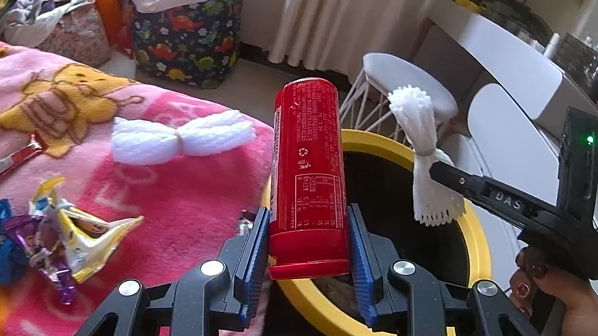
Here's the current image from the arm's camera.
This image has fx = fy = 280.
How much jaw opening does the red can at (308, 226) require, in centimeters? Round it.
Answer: 3 cm
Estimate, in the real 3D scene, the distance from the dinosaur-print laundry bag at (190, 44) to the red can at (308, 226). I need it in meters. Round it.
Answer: 1.12 m
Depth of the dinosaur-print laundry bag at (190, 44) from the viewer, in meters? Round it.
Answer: 1.01 m
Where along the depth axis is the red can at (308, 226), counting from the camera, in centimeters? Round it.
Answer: 10 cm
